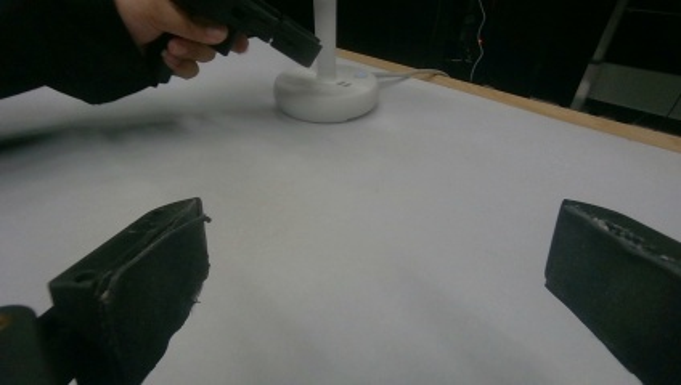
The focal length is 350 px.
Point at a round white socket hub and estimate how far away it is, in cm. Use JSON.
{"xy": [318, 100], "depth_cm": 34.7}
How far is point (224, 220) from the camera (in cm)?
24.1
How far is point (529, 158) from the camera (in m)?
0.315
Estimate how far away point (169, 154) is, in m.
0.310
